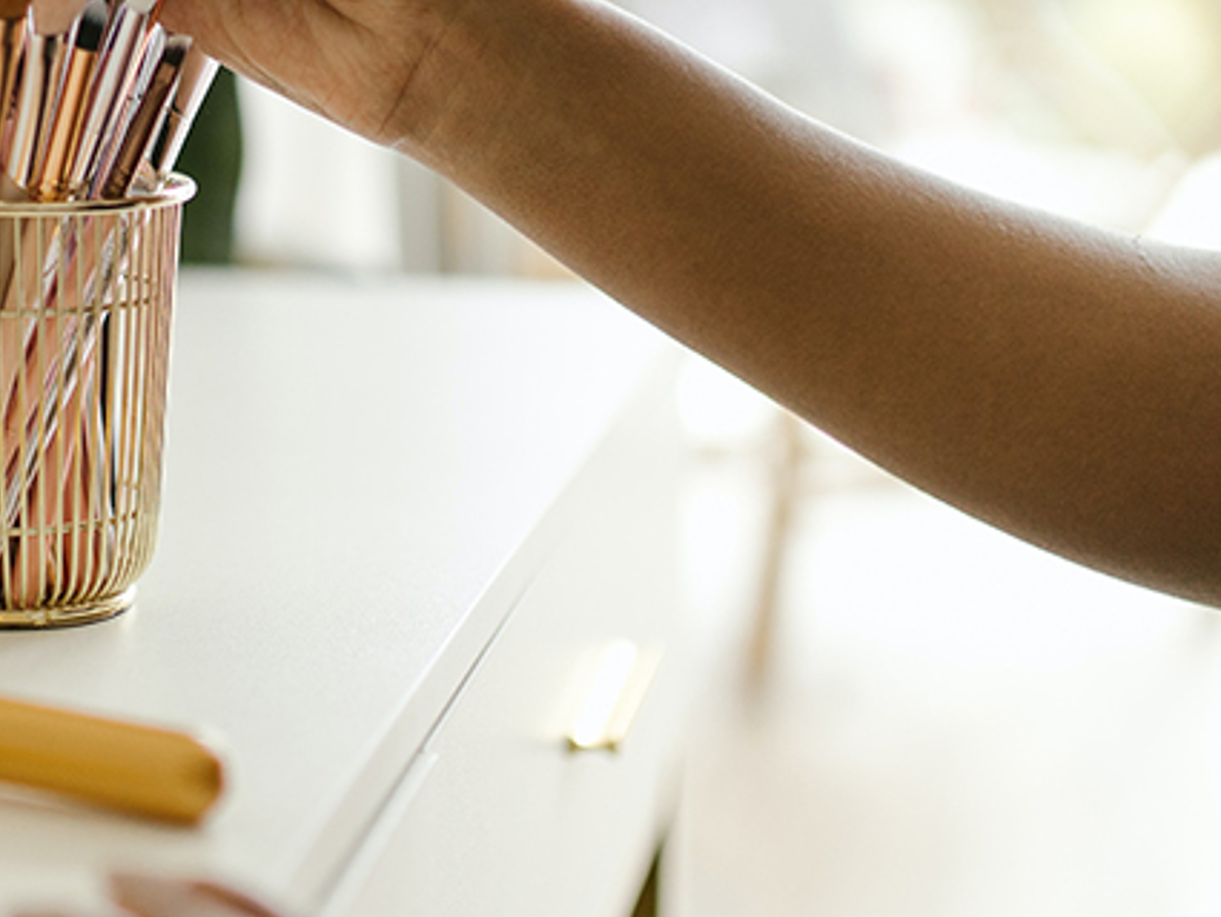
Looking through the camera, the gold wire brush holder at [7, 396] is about 101.8cm away.
